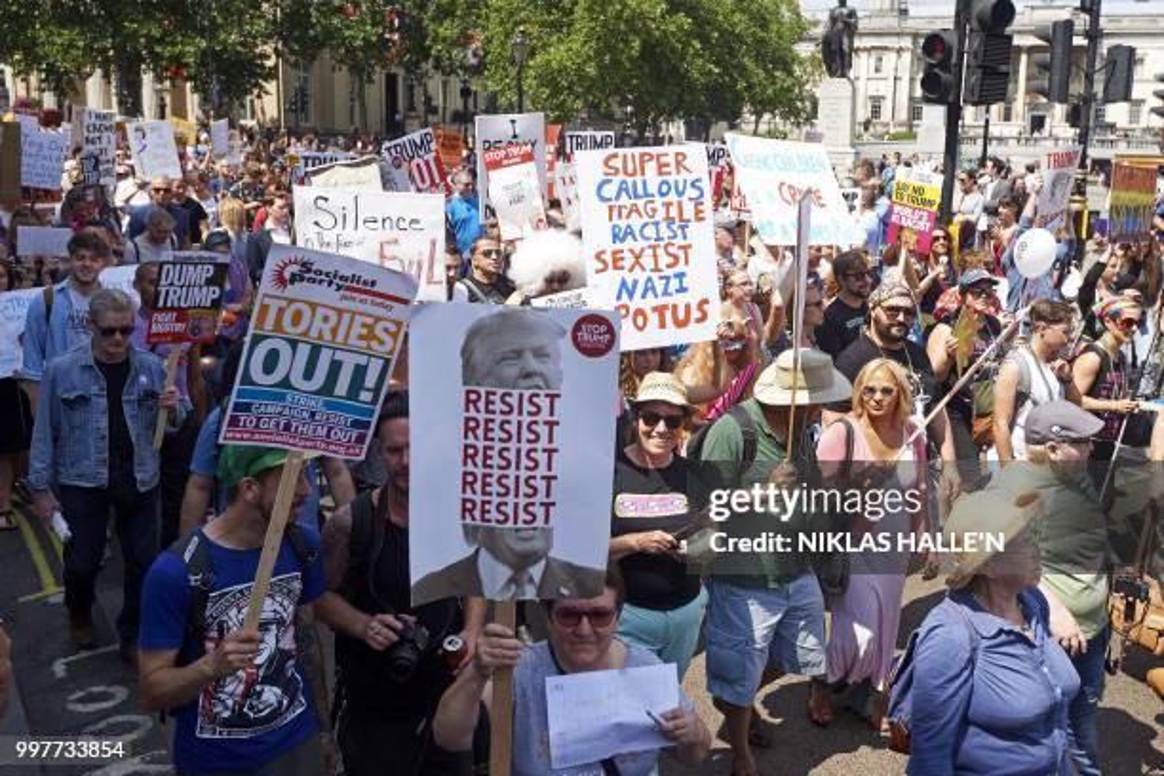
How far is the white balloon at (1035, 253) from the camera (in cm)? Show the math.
Edges: (1034, 227), (1034, 279)
Actual span ≈ 32.1 cm
Span in the image = 279 − 227 = 52 px
Focal length ≈ 1210 px
Depth = focal length × actual span / span in the image = 1210 × 32.1 / 52 = 746.9 cm
